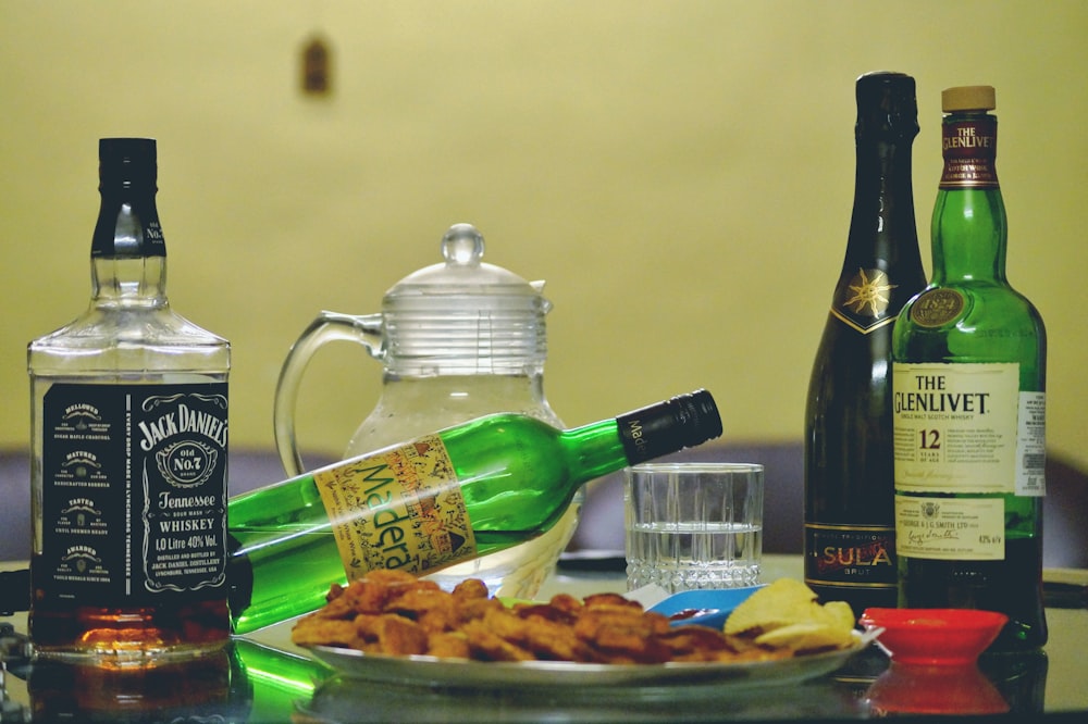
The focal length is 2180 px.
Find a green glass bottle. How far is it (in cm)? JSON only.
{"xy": [971, 403], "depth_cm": 112.8}
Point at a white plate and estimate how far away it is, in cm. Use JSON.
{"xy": [578, 671], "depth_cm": 95.7}
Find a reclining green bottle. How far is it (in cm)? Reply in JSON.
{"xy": [432, 499], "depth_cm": 116.9}
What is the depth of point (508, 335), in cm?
134.5
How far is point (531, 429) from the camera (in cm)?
127.3
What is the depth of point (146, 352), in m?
1.123
